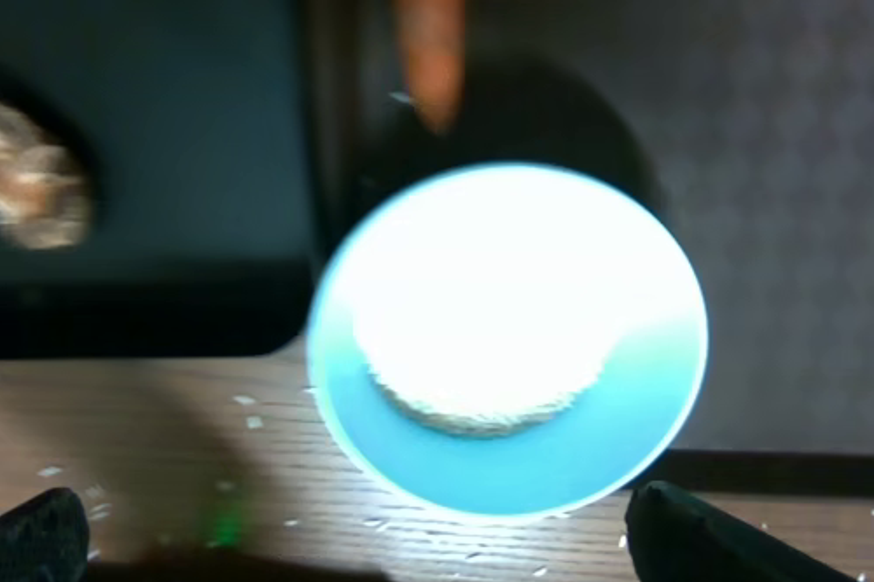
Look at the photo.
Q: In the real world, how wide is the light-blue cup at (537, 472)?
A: It's about 118 mm across.
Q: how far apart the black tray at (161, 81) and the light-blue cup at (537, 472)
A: I get 195 mm.
